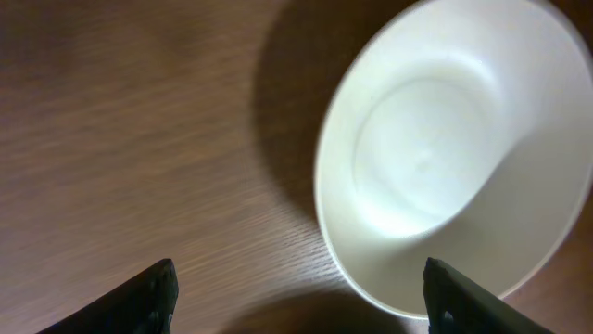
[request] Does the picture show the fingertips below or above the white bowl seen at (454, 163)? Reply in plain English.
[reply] The fingertips appear below the white bowl seen at (454, 163) in the picture.
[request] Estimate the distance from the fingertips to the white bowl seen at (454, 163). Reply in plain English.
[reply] Straight-line range from the fingertips to the white bowl: 18.5 centimetres.
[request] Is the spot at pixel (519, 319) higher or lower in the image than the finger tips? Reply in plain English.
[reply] The spot at pixel (519, 319) is lower in the image.
